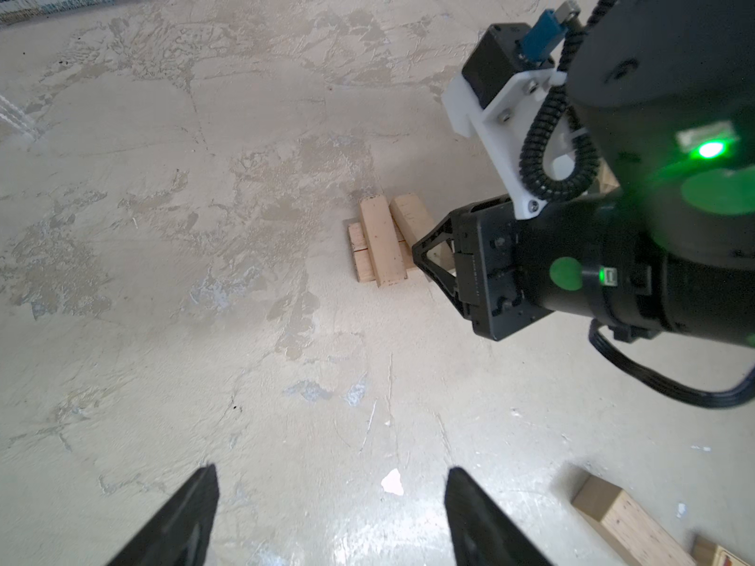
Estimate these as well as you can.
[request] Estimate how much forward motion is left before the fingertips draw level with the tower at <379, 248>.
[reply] About 0.190 m.
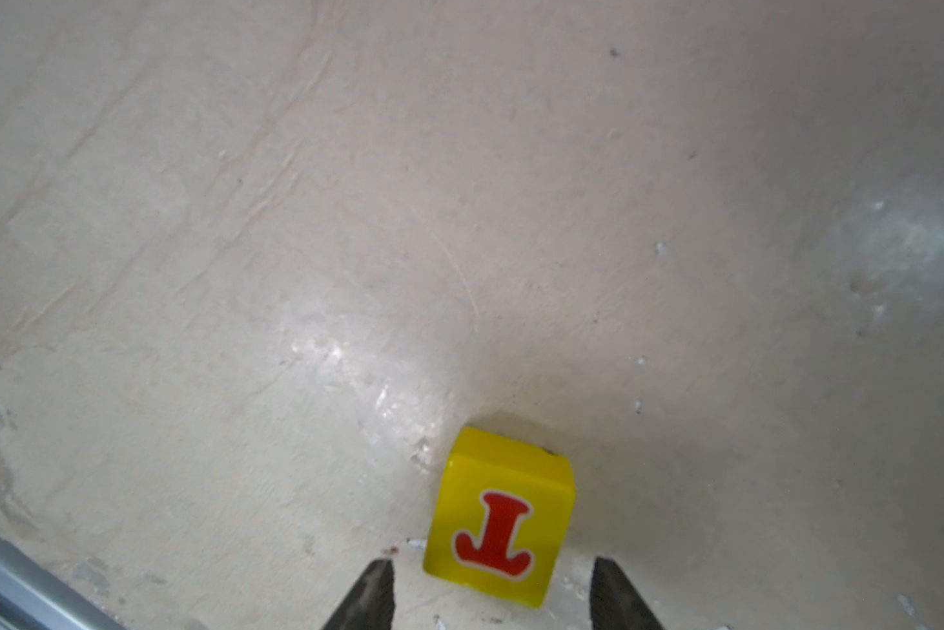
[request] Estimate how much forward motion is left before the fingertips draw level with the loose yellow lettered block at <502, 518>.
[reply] About 0.009 m.
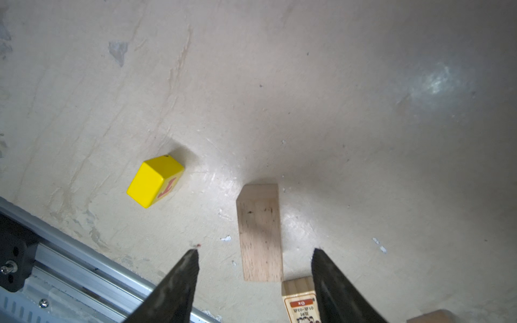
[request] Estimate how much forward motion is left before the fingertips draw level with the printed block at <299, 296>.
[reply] About 0.023 m.
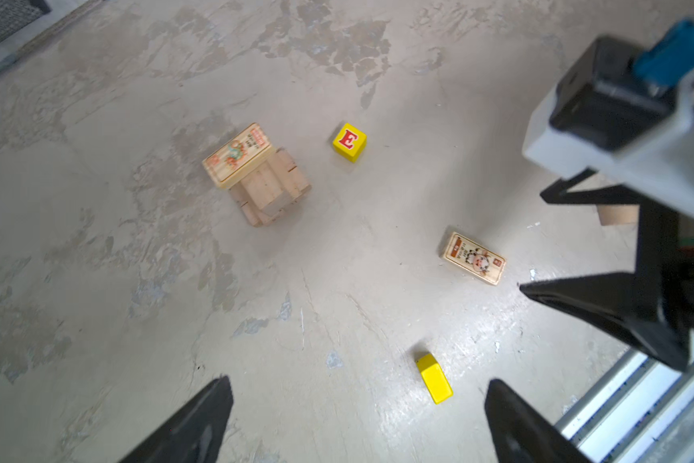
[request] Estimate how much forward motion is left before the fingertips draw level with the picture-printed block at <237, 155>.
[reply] About 0.179 m.
